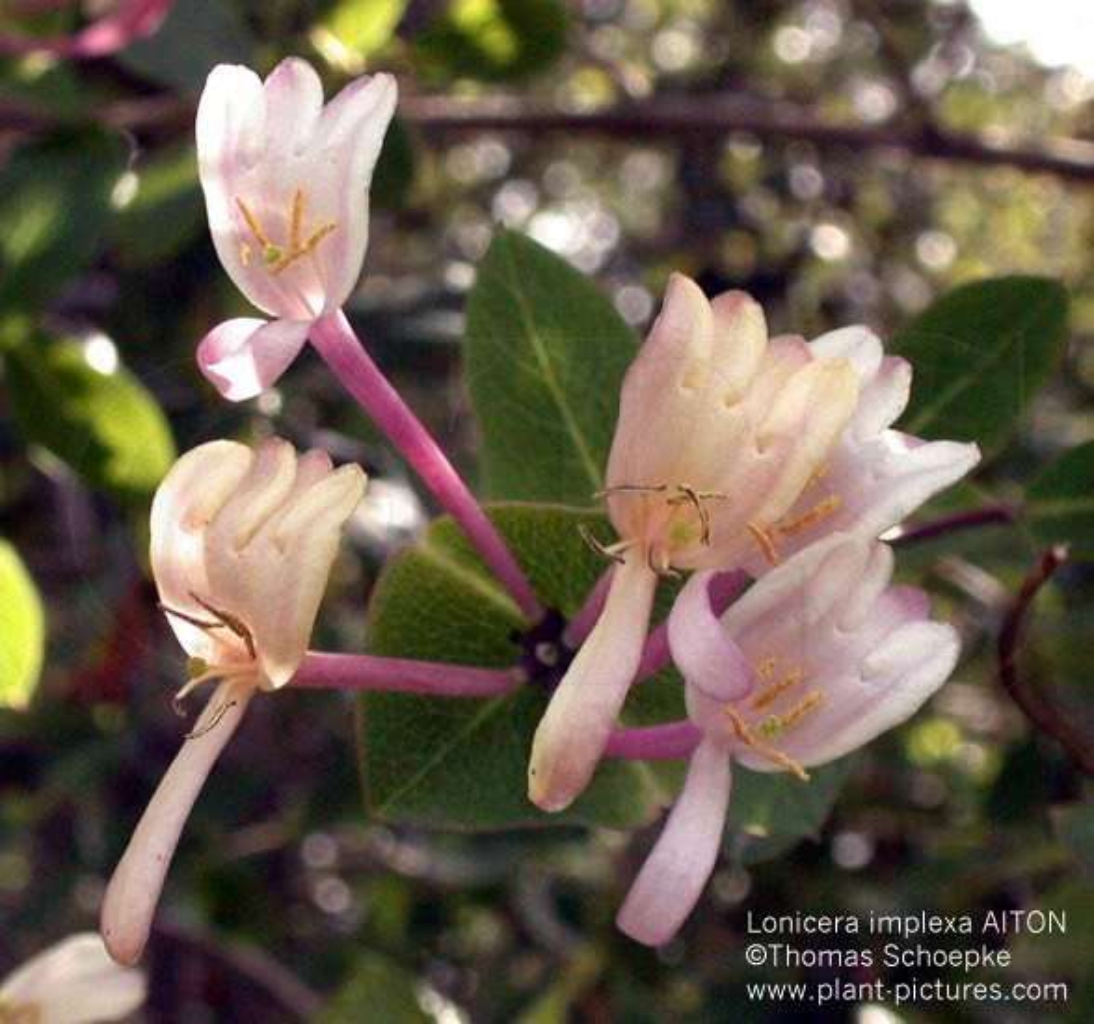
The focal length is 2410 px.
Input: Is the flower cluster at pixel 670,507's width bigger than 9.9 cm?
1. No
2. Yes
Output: 1.
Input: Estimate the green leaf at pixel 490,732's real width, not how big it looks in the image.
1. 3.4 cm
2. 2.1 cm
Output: 2.
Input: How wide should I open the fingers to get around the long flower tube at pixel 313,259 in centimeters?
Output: 1.2 cm
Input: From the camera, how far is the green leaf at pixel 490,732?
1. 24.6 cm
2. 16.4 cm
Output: 2.
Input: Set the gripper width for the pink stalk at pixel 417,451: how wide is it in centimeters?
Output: 0.2 cm
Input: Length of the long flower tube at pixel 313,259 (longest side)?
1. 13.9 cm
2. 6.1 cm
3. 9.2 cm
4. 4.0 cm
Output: 4.
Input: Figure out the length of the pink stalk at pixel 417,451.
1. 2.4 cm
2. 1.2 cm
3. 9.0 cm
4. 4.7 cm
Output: 1.
